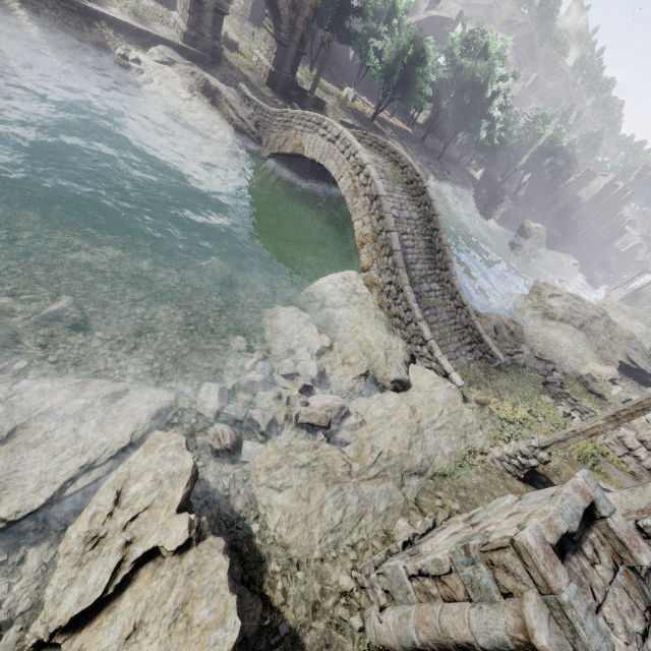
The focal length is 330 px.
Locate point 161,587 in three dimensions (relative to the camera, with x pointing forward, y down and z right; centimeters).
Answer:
(359, 289, -181)

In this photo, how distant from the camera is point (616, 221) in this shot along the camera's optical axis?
3014 inches

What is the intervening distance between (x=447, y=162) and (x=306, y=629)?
171ft

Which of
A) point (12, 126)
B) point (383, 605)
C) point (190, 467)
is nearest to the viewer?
point (190, 467)

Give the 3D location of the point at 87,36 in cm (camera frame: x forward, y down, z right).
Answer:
(1563, -1390, -1141)

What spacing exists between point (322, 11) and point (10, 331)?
3559 cm

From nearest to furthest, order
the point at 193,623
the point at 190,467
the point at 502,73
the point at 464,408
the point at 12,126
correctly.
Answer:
the point at 193,623, the point at 190,467, the point at 464,408, the point at 12,126, the point at 502,73

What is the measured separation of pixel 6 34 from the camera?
13.4m

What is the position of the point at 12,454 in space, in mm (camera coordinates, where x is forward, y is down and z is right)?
(5223, 2065, -5019)

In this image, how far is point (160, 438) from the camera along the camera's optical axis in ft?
18.0

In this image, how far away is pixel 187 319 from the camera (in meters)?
9.68

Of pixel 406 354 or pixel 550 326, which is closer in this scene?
pixel 406 354

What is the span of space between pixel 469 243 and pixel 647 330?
16.9 metres

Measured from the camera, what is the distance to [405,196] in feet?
49.1

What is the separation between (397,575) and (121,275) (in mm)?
10254

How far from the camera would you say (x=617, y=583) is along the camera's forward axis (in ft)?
13.1

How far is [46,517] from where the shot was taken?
5109mm

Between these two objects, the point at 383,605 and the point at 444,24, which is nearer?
the point at 383,605

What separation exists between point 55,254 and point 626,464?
19399 millimetres

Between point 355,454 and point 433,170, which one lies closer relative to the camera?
point 355,454

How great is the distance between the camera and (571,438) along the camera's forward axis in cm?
783

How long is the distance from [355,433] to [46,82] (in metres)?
18.8

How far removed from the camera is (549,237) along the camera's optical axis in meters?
63.8
